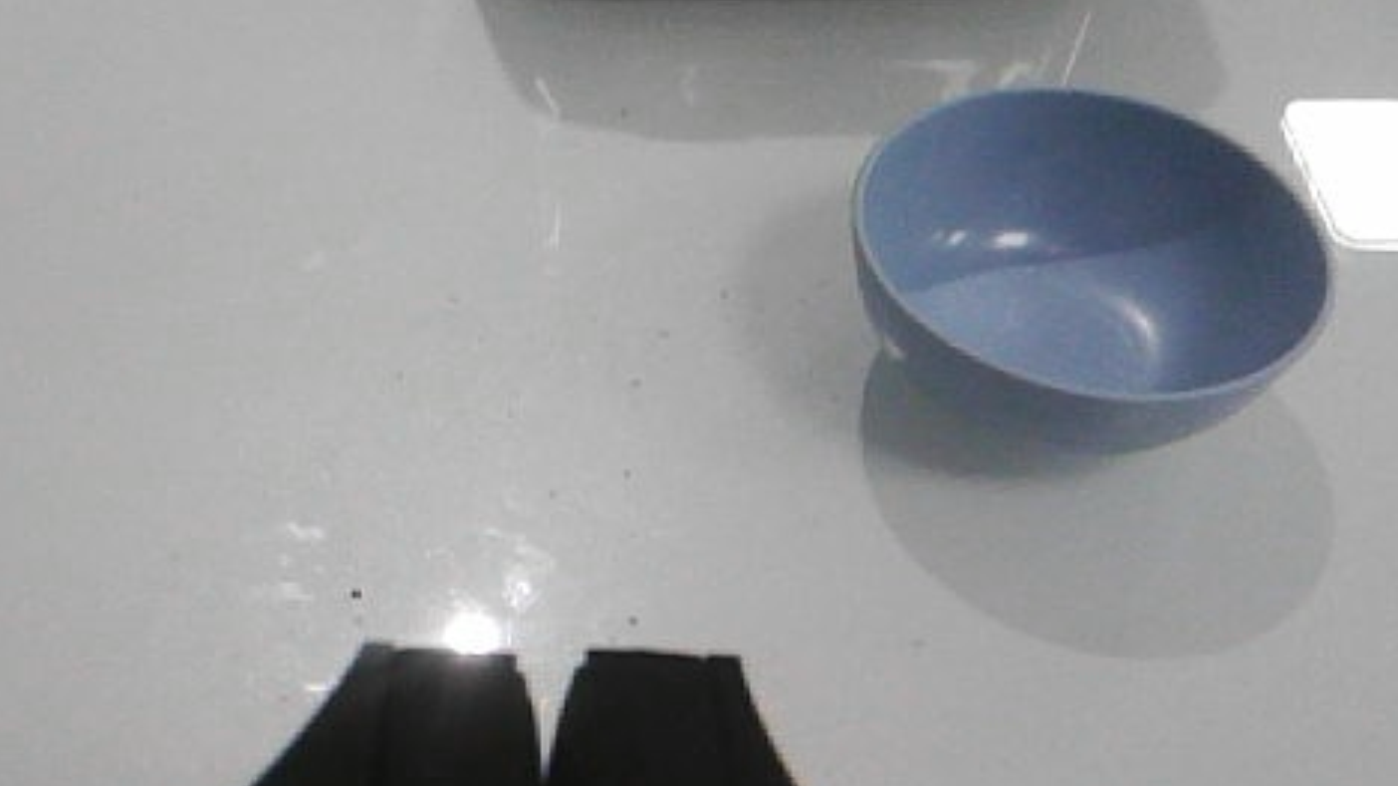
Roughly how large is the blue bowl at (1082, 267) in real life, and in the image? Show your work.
Real span ≈ 13.1 cm
Edge pixels: (856, 212), (1320, 328)
Span in the image = √((1320 − 856)² + (328 − 212)²) = 478 px
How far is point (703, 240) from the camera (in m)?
0.508
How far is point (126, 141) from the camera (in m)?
0.543
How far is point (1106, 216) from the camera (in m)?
0.481
